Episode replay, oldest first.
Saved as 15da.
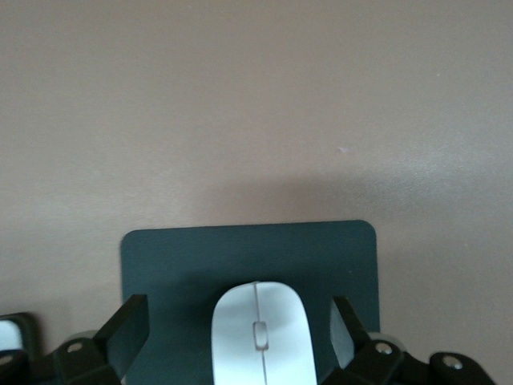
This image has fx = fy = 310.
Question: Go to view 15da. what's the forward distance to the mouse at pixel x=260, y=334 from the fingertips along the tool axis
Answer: Roughly 1.1 cm.

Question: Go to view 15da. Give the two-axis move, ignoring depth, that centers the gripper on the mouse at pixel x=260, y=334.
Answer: Needs 1.1 cm right and 1.7 cm down to point at the mouse at pixel x=260, y=334.

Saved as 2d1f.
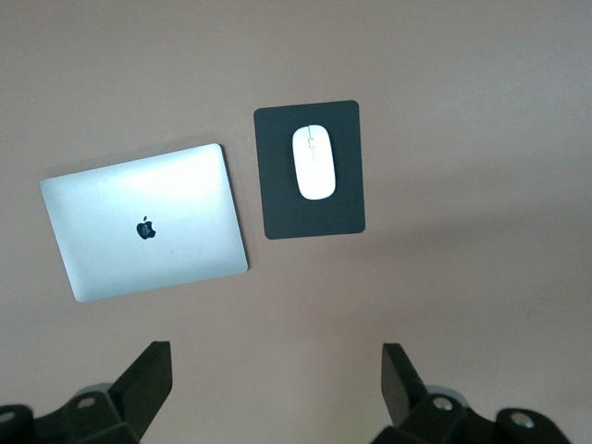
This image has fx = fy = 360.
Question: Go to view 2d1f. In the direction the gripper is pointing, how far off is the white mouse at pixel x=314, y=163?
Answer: Roughly 39.6 cm.

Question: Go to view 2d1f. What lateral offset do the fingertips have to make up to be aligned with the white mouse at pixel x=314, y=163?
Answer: 3.3 cm right or so.

